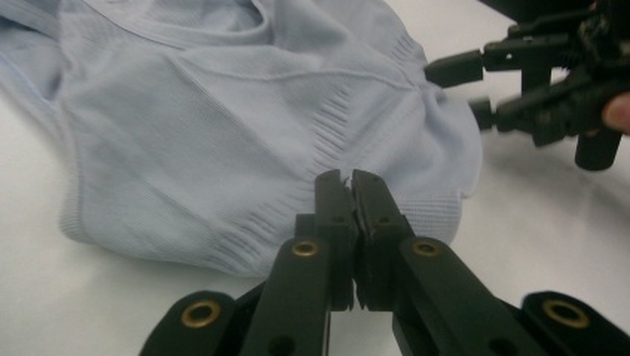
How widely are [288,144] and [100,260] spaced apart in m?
0.10

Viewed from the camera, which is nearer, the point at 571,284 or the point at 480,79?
the point at 571,284

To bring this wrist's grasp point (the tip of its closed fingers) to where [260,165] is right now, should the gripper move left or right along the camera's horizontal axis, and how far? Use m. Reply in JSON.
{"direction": "left", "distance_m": 0.034}

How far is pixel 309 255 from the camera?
7.1cm

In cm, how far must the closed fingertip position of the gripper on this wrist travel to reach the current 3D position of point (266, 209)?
3.4

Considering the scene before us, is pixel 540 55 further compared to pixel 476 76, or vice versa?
pixel 476 76

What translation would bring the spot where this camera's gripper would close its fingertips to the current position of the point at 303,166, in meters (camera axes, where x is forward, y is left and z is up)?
(0.038, 0.015, 0.013)

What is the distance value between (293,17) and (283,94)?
2.74 inches

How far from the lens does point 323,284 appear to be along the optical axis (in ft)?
0.20

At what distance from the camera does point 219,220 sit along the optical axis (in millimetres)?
120

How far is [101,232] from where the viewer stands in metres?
0.11

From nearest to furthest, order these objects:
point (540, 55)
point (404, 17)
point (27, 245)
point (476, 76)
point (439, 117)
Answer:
1. point (27, 245)
2. point (439, 117)
3. point (540, 55)
4. point (476, 76)
5. point (404, 17)

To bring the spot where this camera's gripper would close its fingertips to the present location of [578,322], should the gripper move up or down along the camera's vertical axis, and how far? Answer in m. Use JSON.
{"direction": "down", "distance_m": 0.017}

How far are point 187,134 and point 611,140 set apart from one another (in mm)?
261

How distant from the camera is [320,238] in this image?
0.08 metres

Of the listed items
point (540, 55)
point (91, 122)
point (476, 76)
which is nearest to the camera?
point (91, 122)

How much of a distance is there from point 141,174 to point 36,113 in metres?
0.10

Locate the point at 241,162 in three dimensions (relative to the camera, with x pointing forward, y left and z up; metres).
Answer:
(0.143, 0.033, 0.007)

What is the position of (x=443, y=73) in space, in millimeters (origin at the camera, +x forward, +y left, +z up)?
(238, -95, 78)

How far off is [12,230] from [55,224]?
0.01 meters

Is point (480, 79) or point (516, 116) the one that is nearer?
point (516, 116)

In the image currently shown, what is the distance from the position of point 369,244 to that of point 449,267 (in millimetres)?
19

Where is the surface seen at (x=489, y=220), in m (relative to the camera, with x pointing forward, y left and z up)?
(0.215, -0.117, -0.028)

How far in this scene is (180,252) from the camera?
0.12m

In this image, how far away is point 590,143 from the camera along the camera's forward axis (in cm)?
21.8

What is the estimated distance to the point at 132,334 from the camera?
13.0 cm

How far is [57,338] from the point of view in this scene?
0.404 ft
